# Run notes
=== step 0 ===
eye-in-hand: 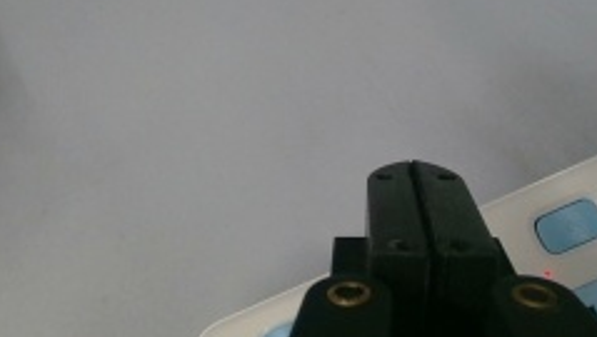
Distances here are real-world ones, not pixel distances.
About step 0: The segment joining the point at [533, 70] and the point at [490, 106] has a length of 2.1 cm.
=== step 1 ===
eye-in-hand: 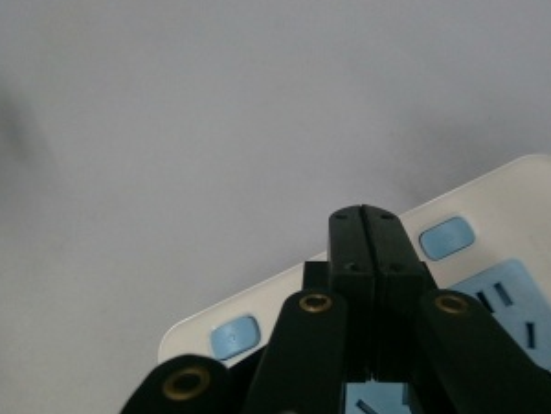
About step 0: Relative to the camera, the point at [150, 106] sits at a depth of 24.1 cm.
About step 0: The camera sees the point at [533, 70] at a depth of 19.1 cm.
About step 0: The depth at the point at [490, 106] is 19.1 cm.
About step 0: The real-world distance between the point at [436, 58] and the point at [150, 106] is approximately 12.2 cm.
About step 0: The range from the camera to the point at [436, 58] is 20.5 cm.
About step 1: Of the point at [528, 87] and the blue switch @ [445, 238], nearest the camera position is the blue switch @ [445, 238].
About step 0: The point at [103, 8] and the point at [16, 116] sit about 6.5 cm from each other.
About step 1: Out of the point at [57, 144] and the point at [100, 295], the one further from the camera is the point at [57, 144].
